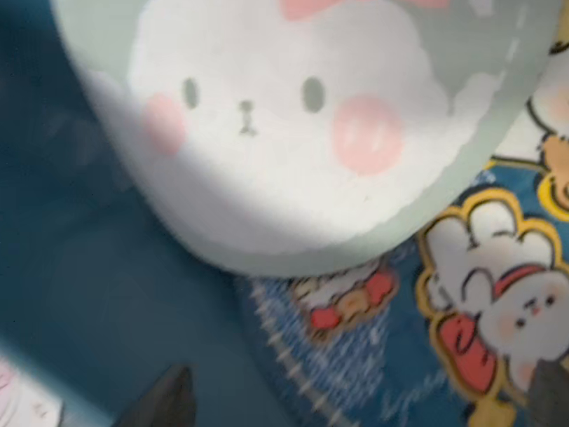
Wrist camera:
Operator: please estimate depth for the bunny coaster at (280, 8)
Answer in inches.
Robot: The camera is 4.8 in from the bunny coaster at (280, 8).
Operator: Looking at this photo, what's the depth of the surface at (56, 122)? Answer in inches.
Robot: 8.0 in or so.
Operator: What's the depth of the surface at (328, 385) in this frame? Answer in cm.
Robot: Looks like 14.3 cm.
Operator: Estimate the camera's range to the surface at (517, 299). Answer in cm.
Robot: Roughly 13.0 cm.
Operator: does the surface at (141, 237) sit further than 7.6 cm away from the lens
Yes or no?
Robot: Yes.
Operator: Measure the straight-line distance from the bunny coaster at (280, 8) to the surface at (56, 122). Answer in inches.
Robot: About 4.9 in.
